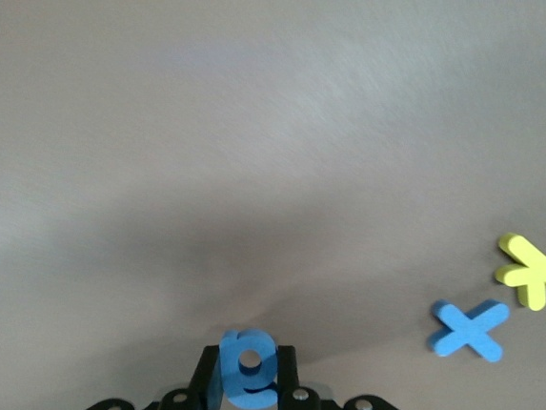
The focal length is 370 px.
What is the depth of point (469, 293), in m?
0.169
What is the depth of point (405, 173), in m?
0.160
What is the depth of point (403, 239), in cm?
16.5
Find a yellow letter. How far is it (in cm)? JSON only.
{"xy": [531, 271], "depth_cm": 15.9}
